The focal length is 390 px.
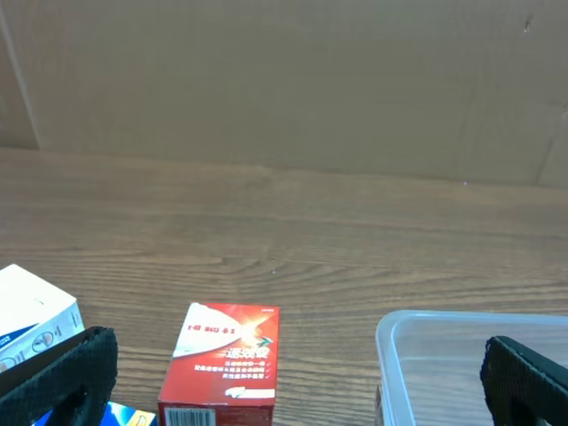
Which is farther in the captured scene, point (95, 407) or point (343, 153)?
point (343, 153)

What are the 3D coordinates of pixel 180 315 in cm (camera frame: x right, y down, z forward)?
(-8.9, 8.8, 33.4)

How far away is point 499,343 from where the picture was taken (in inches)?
3.47

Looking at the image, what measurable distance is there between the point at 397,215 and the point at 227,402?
0.34m

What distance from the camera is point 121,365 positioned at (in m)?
0.29

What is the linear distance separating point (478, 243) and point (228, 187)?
0.34 m

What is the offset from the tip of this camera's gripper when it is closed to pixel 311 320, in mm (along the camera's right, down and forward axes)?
(22, 60, 241)

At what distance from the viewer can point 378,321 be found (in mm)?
338

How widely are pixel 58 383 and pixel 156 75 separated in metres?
0.56

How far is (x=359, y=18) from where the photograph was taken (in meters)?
0.51

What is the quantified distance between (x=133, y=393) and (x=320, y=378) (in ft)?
0.43

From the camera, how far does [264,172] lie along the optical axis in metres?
0.60

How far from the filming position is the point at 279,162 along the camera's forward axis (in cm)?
61.8

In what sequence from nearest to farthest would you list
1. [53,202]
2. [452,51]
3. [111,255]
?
[111,255] → [53,202] → [452,51]

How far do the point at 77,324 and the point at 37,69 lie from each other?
17.29 inches

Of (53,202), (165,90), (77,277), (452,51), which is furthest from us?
(165,90)

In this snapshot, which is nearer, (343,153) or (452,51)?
(452,51)

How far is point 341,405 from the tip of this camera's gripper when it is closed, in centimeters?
20.2

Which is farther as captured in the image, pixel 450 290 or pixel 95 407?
pixel 450 290

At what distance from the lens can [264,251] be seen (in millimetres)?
421

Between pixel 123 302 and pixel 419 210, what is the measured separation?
1.251 ft

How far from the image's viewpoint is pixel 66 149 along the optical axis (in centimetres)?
62.6

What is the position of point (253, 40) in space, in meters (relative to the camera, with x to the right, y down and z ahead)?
(-0.041, -0.236, 0.529)

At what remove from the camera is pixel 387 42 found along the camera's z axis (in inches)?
20.49

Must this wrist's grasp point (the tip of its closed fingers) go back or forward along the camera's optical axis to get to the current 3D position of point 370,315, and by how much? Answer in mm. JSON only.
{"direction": "forward", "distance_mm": 248}

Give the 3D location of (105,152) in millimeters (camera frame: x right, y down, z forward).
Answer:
(-284, -98, 624)

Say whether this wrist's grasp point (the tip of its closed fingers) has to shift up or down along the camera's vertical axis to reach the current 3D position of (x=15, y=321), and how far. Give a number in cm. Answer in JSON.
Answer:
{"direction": "down", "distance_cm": 4.2}
